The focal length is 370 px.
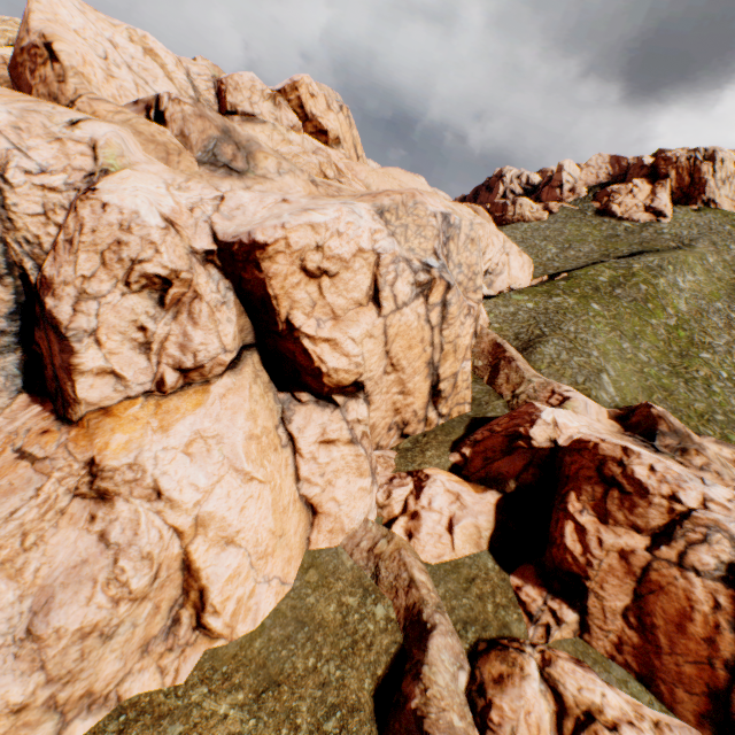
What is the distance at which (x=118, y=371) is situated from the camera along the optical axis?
53.0 feet

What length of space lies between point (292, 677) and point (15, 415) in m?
17.6

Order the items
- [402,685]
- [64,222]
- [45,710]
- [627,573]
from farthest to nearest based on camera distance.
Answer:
[64,222], [627,573], [402,685], [45,710]

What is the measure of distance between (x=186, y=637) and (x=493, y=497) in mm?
15761

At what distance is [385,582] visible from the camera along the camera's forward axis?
1667cm

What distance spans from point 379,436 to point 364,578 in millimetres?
8527

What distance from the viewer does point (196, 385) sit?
54.5 feet

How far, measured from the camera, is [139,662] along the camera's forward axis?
12.7 m

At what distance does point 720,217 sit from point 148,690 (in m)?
97.8

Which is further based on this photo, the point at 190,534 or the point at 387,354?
the point at 387,354

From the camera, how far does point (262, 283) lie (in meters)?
16.9

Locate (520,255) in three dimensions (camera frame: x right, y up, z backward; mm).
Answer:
(19934, 14558, -47781)

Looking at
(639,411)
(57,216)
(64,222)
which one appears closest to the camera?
(64,222)

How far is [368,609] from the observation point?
1568 cm

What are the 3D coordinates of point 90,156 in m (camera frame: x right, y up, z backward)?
(-13.94, 10.59, -18.47)

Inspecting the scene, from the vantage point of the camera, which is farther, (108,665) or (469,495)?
(469,495)

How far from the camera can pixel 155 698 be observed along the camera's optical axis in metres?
12.3

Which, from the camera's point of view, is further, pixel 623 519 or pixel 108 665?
pixel 623 519

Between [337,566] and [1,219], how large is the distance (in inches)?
888

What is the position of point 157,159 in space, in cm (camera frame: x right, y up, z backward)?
(-1264, 1257, -2216)

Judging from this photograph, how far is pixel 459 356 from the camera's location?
2558cm

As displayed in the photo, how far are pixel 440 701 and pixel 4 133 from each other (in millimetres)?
29792

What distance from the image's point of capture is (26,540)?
12328 millimetres
